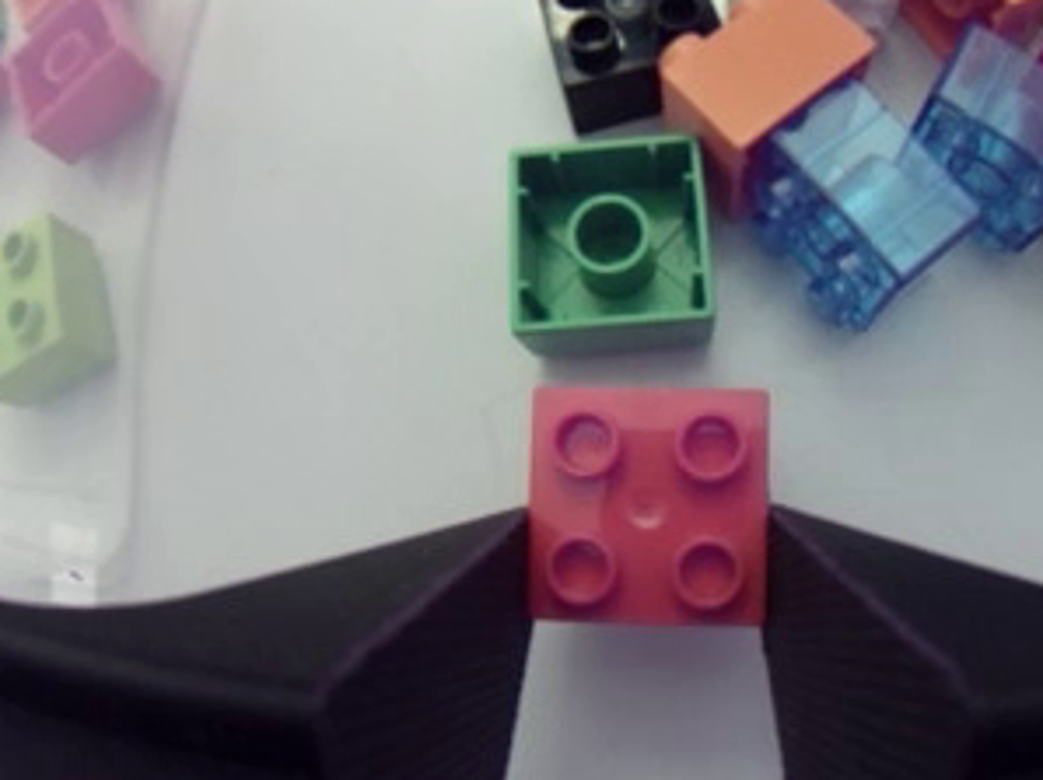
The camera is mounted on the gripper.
Input: Tell me the distance from the camera to the dark green brick near [610, 243]. Report lengths in centimeters. Reply in plain English.
Output: I'd estimate 13.4 cm.
Input: How wide is the red brick near [649, 501] where the fingers would close on it in centimeters? Reply in plain English.
Output: 3.2 cm wide.
